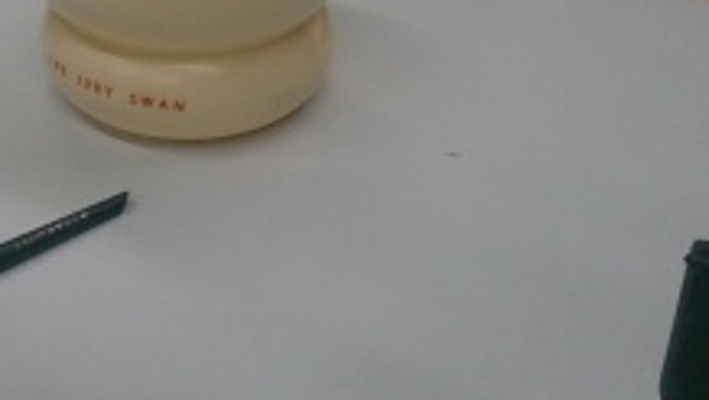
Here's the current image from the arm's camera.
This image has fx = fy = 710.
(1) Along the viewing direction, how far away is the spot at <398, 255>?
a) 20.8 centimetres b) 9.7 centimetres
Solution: a)
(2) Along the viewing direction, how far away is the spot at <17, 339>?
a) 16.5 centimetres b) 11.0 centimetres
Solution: a)
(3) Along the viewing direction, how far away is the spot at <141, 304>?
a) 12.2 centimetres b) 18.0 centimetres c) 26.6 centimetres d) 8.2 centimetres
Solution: b)
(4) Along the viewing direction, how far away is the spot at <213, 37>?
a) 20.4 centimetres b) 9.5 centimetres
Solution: a)
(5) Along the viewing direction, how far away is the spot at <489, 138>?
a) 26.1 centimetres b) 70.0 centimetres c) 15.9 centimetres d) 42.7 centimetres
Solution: a)
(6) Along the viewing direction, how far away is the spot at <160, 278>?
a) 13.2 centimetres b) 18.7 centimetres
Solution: b)
